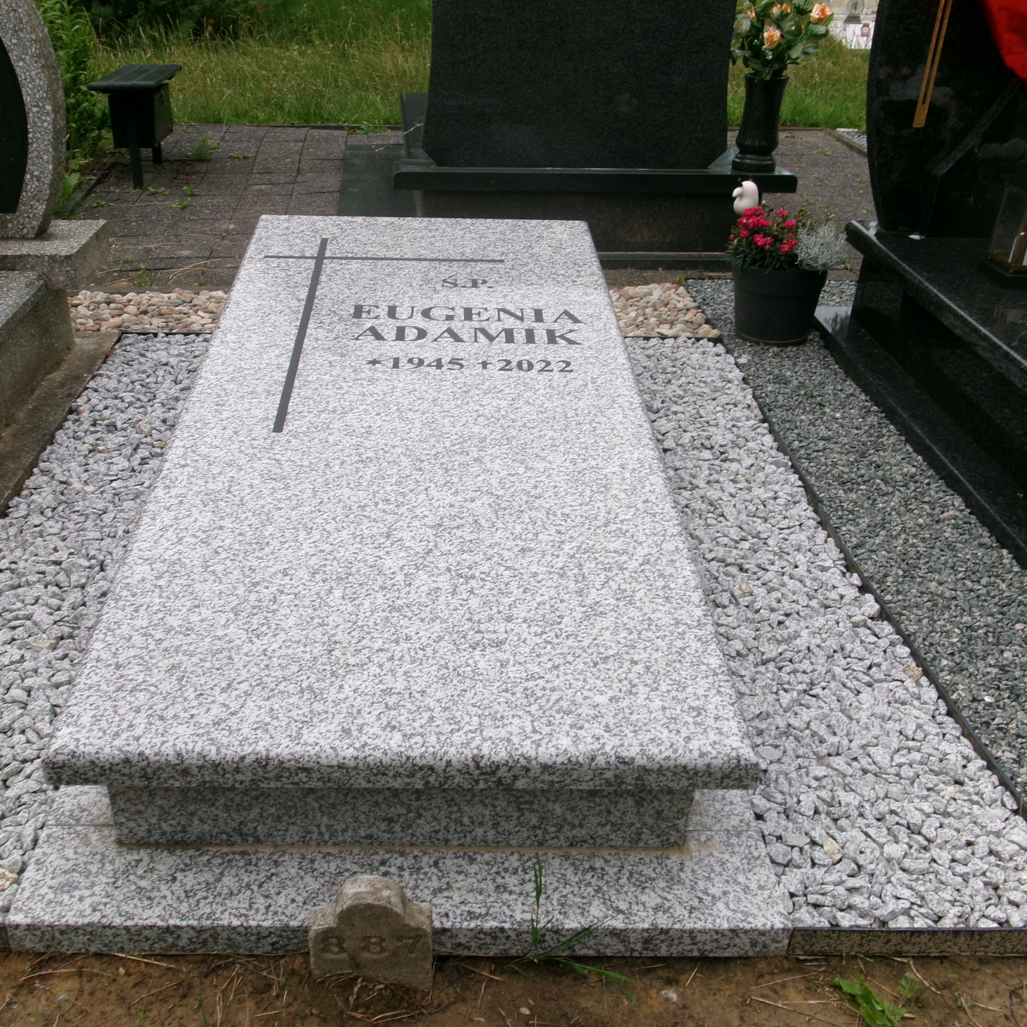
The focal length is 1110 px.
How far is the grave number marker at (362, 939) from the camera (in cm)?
132.6
